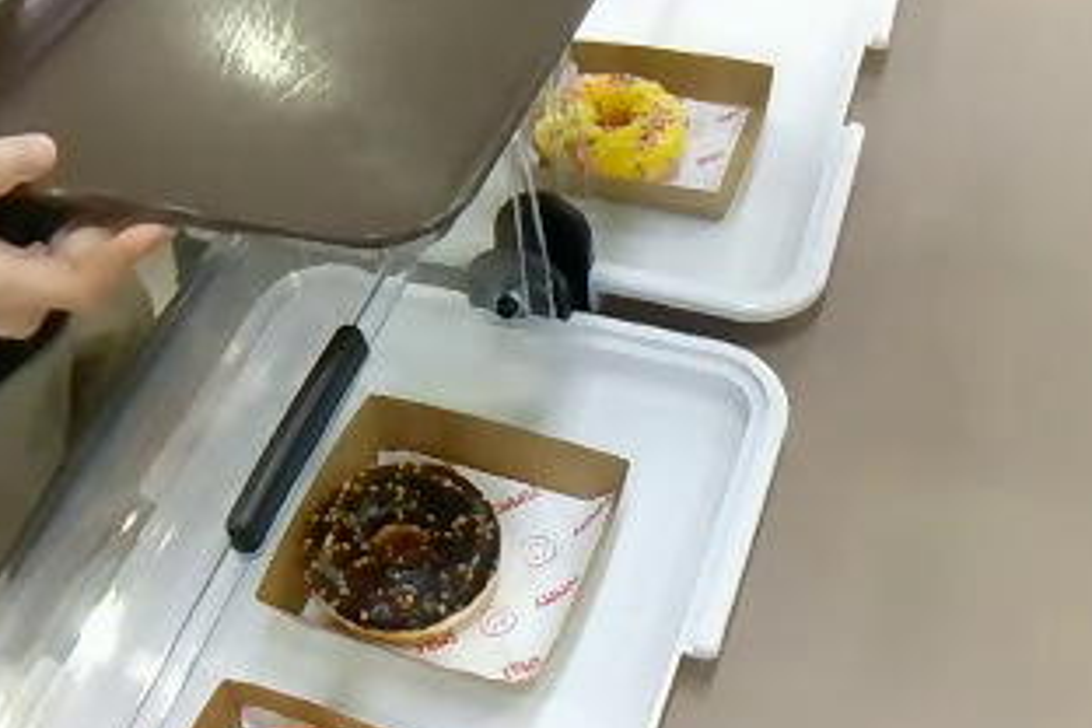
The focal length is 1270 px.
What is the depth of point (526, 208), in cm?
63.2
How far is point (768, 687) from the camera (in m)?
0.572
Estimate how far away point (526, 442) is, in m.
0.626
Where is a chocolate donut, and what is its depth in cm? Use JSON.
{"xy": [400, 547], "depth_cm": 59.2}
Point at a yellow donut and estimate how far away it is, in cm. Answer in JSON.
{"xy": [617, 127], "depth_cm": 75.8}
